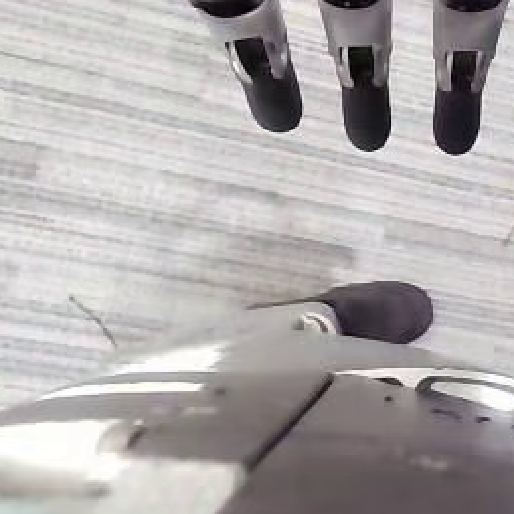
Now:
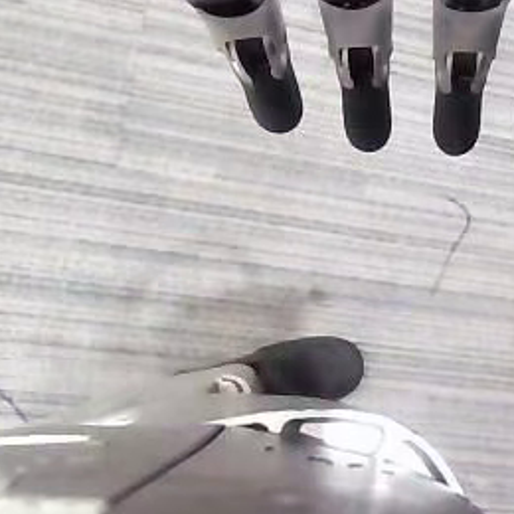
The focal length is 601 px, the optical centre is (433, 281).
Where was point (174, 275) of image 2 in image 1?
[253, 211]
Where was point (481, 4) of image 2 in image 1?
on the gripper
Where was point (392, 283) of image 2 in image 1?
[465, 232]
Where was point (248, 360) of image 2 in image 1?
[323, 299]
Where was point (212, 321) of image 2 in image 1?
[287, 258]
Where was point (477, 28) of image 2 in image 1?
on the gripper
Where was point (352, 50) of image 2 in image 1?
on the gripper
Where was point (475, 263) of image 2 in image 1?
out of view
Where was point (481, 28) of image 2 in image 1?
on the gripper
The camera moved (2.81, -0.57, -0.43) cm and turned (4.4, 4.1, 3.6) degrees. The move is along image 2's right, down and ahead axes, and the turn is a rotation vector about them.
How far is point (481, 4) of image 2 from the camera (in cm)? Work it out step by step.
In image 1: it moves with the camera, so can't triangulate
Depth ~ 13.3 cm
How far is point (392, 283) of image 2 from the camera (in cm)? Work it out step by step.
In image 1: (465, 232)
Lens distortion: small
With the camera's turn undone = (465, 232) rotated by (-4.4, -4.1, -3.6) degrees = (420, 278)
Parallax in x = 420 - 392 = 28 px
Pixels from centre = 420 - 433 = -13 px
Depth = (focal length * move right - pixels from centre * move ahead) / parallax = (601 * 2.81 - (-13) * (-0.43)) / 28 = (1688.81 - 5.59) / 28 = 1683.22 / 28 = 60.1 cm
